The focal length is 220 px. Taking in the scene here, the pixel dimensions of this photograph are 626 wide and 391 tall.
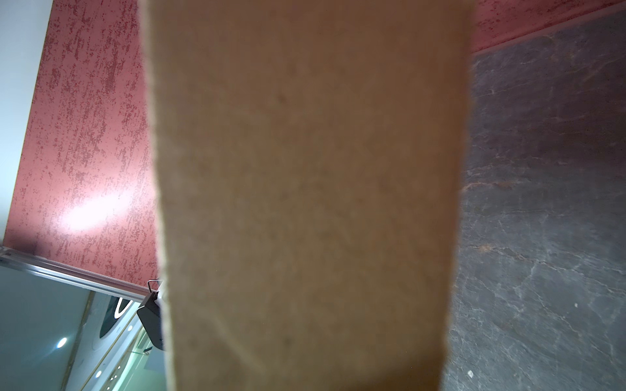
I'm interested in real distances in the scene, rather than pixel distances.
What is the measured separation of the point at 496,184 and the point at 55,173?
3.407 feet

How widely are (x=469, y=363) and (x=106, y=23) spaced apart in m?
0.983

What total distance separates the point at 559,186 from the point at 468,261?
0.149 meters

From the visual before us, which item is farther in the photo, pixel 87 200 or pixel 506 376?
pixel 87 200

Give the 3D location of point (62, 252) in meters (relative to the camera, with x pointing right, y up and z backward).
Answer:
(-0.742, -0.179, -0.661)

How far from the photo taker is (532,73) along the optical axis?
374 mm

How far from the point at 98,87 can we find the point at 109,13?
17.4 cm

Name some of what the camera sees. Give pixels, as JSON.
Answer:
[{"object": "box", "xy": [305, 203]}]

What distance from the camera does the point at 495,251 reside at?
1.058 ft

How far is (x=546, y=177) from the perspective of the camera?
0.988 ft

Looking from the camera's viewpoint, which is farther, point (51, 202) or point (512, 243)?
point (51, 202)

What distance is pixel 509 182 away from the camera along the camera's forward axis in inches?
13.42

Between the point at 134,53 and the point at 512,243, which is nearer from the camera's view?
the point at 512,243

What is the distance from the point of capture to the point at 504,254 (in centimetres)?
31.1

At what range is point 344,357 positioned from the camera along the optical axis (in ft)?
0.187

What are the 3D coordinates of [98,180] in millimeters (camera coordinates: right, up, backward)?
(-603, 24, -630)

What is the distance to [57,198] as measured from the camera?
623 mm

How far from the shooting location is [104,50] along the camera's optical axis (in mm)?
563
